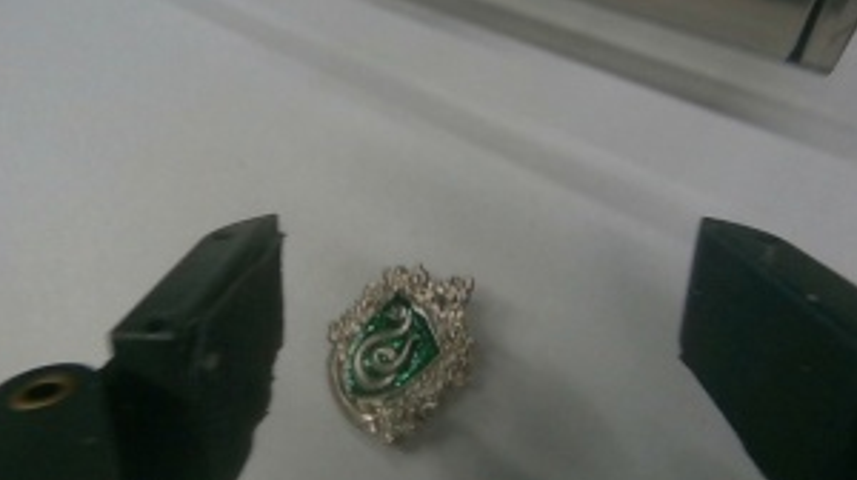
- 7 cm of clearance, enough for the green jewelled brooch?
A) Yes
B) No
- A
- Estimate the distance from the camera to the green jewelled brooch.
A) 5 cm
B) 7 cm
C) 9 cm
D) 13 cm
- D
